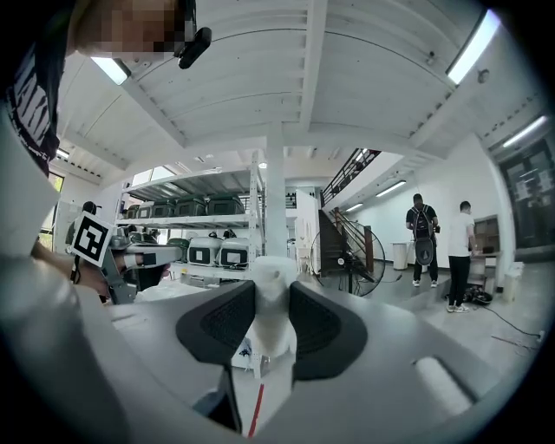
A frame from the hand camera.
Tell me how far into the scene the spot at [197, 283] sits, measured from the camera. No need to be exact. approximately 2.6 meters
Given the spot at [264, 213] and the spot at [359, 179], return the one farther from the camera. the spot at [359, 179]
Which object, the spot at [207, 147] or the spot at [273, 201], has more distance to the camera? the spot at [207, 147]
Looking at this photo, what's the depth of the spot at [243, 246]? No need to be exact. approximately 1.0 meters
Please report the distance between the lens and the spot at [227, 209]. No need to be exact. approximately 1.1 meters
